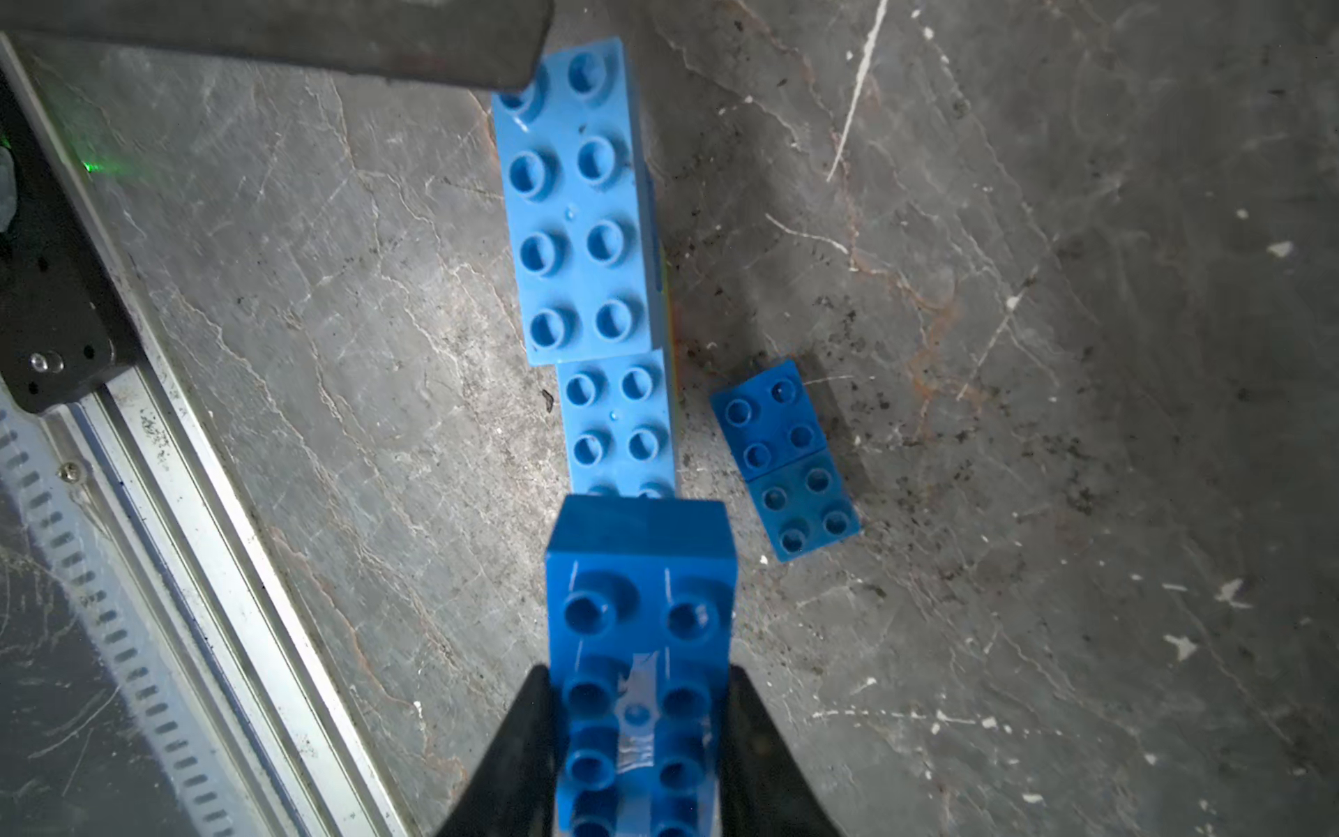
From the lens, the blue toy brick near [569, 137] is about 110 mm away.
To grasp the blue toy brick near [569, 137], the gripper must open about 35 mm.
